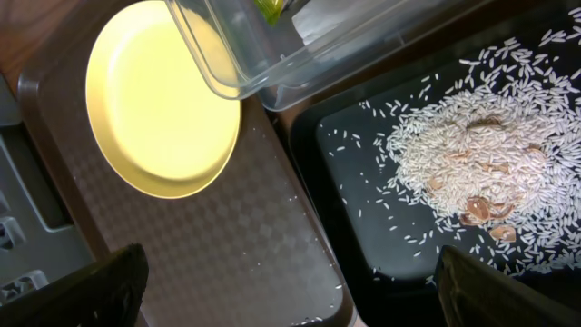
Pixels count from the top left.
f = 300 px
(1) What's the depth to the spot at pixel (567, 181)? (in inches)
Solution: It's roughly 7.7 in from the lens.
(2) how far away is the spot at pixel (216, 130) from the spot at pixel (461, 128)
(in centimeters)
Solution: That's roughly 20.7 cm.
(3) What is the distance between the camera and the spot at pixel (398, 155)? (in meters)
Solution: Around 0.231 m.
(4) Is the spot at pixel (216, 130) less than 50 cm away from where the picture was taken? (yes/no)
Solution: Yes
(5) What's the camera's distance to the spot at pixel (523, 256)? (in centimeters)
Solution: Looks like 21.4 cm.
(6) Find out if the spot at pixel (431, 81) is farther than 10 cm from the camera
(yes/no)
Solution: Yes
